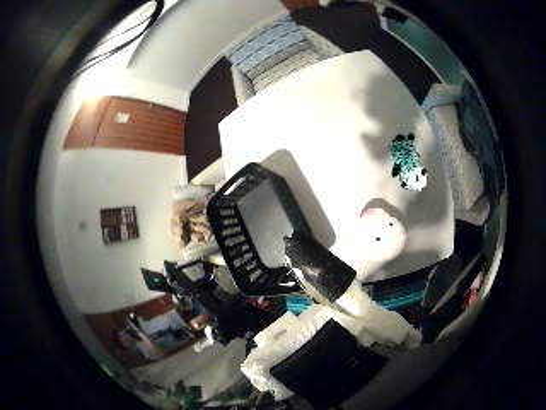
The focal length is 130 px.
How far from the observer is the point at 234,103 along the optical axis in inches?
66.79

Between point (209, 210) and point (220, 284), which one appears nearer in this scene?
point (209, 210)

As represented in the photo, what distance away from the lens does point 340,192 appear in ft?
1.126

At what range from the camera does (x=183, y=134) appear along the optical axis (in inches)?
97.77

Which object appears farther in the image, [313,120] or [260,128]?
[260,128]

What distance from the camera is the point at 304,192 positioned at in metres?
0.398

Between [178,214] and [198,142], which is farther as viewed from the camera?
[198,142]

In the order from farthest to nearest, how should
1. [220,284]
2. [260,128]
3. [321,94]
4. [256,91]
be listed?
[220,284]
[256,91]
[260,128]
[321,94]

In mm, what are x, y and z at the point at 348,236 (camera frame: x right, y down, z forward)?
(226, 100, 333)

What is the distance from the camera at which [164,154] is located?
2094mm

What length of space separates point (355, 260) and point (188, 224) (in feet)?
3.559

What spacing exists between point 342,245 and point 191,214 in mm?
1032

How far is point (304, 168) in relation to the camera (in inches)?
15.51

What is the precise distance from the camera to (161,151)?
2016 millimetres

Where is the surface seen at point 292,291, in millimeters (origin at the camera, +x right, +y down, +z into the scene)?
(55, 227, 286)

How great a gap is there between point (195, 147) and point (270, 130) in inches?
100.02

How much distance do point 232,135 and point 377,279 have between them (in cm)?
79.2

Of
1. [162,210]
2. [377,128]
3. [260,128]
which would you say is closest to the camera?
[377,128]

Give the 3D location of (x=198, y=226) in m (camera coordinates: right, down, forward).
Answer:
(-0.577, 0.194, 0.940)

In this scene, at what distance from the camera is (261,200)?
1.568 ft

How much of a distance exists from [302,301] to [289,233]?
330 mm

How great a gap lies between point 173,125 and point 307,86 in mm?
3351

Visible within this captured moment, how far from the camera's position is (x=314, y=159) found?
1.233ft
